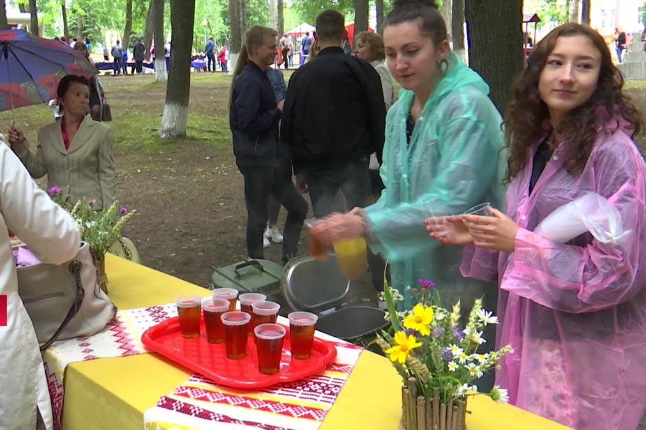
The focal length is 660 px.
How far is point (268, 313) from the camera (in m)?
2.115
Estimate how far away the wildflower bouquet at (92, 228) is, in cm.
264.8
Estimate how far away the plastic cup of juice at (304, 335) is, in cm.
193.6
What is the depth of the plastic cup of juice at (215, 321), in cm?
213.9
